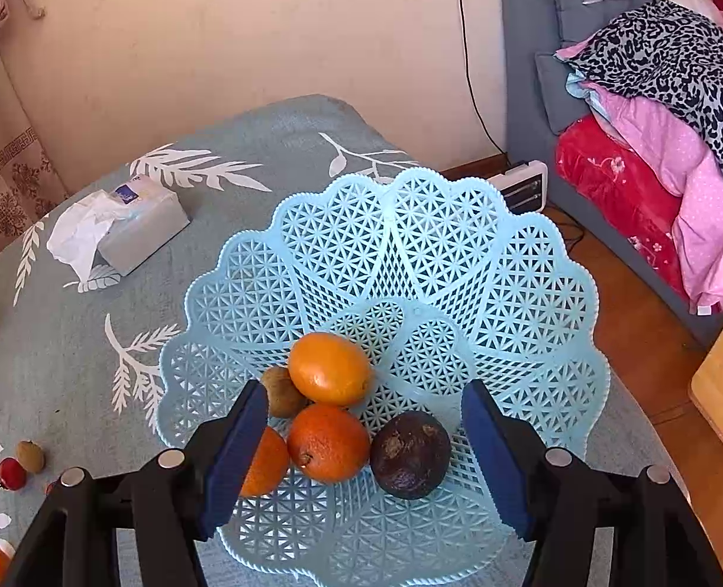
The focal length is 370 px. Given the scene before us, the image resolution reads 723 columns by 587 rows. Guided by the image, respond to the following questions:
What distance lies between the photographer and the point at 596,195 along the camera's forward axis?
3.480ft

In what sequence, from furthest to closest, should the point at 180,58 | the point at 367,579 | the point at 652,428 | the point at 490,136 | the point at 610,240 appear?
the point at 490,136
the point at 610,240
the point at 180,58
the point at 652,428
the point at 367,579

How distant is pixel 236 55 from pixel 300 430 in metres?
1.144

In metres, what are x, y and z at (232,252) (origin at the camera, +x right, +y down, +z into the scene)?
(-0.080, -0.026, 0.216)

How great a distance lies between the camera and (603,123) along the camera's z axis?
95.6 centimetres

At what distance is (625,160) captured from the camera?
0.913m

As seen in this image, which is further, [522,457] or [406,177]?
[406,177]

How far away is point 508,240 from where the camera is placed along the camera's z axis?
7.11 inches

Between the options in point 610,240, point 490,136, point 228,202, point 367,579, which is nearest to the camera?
point 367,579

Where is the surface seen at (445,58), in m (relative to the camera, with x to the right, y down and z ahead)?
(0.310, -0.874, 1.125)

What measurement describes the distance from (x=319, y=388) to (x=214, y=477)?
0.325 feet

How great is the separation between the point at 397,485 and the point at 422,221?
0.148 meters

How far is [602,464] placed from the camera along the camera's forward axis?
135 millimetres

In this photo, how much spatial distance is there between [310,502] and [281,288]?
0.132 metres

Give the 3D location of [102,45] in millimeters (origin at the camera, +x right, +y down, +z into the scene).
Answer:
(-773, -742, 686)

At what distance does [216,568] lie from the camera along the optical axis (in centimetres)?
14.2

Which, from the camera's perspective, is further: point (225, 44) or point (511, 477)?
point (225, 44)

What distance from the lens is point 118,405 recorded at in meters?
0.217

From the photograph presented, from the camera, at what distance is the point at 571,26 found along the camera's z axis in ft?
3.028

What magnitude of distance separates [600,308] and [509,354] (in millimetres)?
1086

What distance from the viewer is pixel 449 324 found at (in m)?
0.205

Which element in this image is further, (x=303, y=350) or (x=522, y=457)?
(x=303, y=350)

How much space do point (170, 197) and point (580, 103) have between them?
1.353 m
